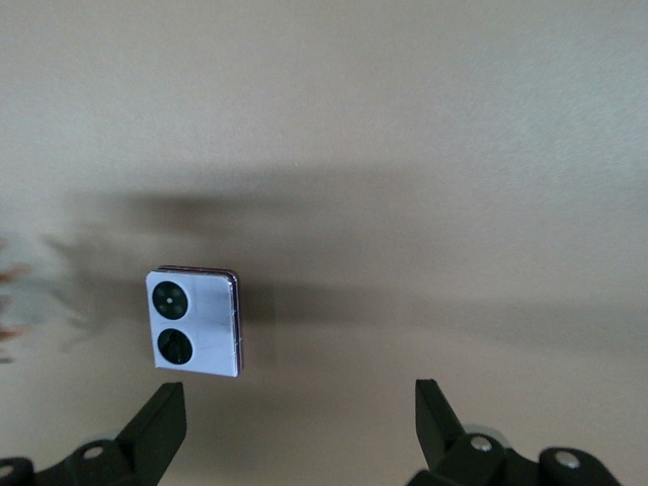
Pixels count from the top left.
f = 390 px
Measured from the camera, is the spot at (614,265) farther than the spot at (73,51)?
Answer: no
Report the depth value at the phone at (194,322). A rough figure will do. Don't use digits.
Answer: three hundred nine millimetres
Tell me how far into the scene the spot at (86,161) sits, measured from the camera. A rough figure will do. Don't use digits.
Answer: three hundred eighteen millimetres
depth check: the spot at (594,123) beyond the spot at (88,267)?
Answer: no
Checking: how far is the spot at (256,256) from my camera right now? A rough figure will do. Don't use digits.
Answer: three hundred two millimetres
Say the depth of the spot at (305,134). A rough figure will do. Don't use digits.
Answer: two hundred seventy-four millimetres
